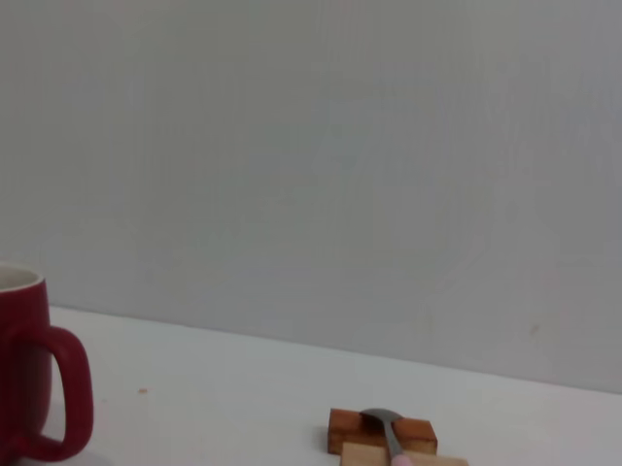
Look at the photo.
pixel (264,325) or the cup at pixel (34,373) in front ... The cup at pixel (34,373)
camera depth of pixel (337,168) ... 50.7 cm
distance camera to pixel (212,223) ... 53.1 cm
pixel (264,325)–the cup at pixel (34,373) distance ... 28.1 cm
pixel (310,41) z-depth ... 49.1 cm
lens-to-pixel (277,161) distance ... 51.3 cm
